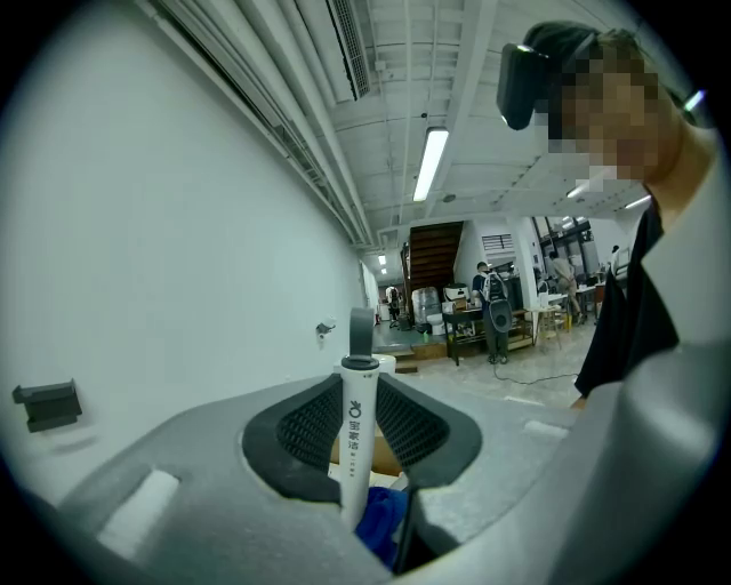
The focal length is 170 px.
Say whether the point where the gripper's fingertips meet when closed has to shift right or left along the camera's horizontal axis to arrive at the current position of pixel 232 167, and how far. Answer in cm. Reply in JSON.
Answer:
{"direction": "left", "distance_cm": 76.9}

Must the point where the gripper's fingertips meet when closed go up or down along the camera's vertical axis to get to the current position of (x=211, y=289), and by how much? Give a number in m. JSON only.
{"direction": "up", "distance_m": 0.051}

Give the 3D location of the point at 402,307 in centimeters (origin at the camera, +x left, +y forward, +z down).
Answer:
(-117.7, 476.3, 53.2)

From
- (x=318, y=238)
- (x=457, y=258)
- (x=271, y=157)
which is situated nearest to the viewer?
(x=271, y=157)

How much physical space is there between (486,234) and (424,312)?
2312 mm

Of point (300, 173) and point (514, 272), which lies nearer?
point (300, 173)

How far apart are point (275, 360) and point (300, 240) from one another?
3.641 ft

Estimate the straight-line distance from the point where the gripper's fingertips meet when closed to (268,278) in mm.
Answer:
1144

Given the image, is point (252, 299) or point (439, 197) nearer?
point (252, 299)

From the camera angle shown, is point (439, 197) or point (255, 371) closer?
point (255, 371)

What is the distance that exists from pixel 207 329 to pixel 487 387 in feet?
8.893

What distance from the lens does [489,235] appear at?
323.9 cm

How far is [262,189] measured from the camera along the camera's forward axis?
1.044m

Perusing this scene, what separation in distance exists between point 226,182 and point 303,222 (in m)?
0.979

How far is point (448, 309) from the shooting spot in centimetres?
345.1

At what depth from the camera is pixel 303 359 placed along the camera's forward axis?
1.304m

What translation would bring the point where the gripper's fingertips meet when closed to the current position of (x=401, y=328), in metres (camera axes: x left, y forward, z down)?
(-1.106, 4.487, 1.031)

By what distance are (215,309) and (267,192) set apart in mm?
948

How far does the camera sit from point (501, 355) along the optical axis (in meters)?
2.259

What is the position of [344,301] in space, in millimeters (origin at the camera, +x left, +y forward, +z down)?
(268, 2776, 194)

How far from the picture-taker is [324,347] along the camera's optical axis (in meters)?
1.764

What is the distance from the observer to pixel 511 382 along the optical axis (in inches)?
64.33

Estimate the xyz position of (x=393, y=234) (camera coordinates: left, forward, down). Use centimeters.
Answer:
(-77.2, 393.9, -128.9)

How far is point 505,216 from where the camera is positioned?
9.697 feet

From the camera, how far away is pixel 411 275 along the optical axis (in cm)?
431.2

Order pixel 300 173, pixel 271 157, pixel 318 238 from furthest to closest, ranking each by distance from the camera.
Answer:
pixel 318 238
pixel 300 173
pixel 271 157

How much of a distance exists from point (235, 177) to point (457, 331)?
148.11 inches
